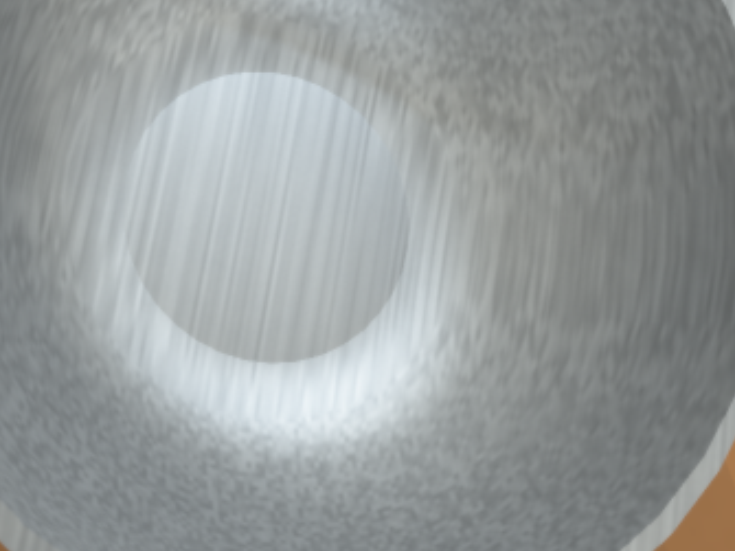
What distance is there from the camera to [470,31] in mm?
172

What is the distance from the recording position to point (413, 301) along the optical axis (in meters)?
0.171

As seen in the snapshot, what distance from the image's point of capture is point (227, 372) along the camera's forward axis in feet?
0.514

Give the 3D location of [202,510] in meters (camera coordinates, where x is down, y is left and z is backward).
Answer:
(0.034, 0.024, -0.135)

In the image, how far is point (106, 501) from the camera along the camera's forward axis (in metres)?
0.124

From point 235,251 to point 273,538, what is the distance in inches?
1.98

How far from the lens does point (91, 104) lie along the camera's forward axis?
154mm

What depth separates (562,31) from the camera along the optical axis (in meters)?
0.166

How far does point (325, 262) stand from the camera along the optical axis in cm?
16.7

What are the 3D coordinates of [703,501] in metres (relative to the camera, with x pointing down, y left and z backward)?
(0.044, -0.065, -0.193)

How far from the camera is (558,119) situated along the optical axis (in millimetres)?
171
